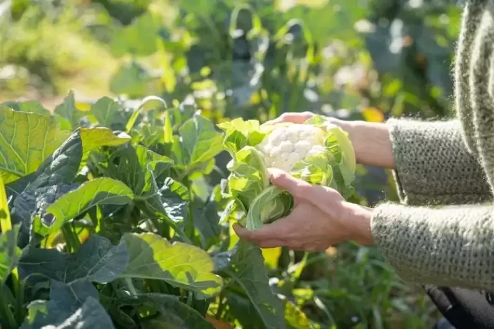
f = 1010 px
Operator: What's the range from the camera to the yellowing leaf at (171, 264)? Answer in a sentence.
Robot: The yellowing leaf at (171, 264) sits about 1.38 m away.
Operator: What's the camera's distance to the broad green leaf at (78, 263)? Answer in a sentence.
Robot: Its depth is about 1.39 m.
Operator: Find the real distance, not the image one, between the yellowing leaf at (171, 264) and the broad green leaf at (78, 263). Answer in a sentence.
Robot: My estimate is 0.13 m.
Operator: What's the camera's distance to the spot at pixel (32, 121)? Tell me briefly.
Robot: Close to 1.43 m.
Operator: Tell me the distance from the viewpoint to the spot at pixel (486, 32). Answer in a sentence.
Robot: The camera is 1.37 m from the spot at pixel (486, 32).
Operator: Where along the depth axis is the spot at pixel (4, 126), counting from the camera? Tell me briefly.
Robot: Roughly 1.42 m.
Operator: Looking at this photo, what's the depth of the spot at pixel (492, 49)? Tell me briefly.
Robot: Approximately 1.37 m.
